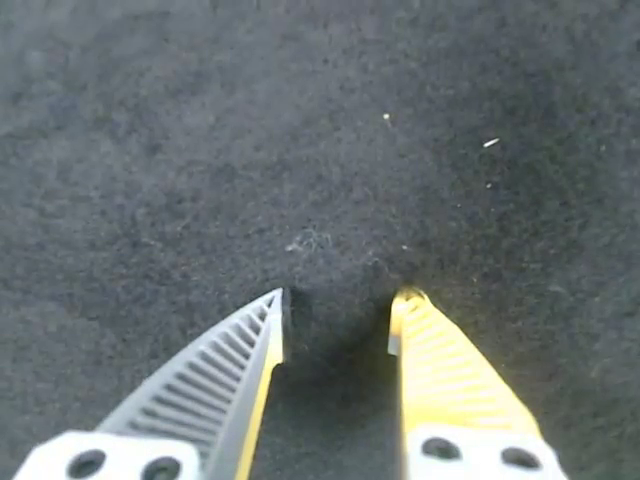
> Is the spot at pixel column 139, row 68 more in the foreground than the spot at pixel column 277, row 411?
Yes
> The spot at pixel column 602, row 177 closer than the spot at pixel column 21, row 448?
Yes
> Pick the farther one: the spot at pixel column 620, row 356 or the spot at pixel column 456, row 352.
The spot at pixel column 620, row 356
> What distance separates the spot at pixel column 467, row 109 from the camera (centimeters)? Roughly is fine.
Around 10 cm
> How far would I have to move to get from the spot at pixel column 602, row 177 to the spot at pixel column 456, row 352 in a straight line (centimeters)? Roughly is fine.
Around 5 cm
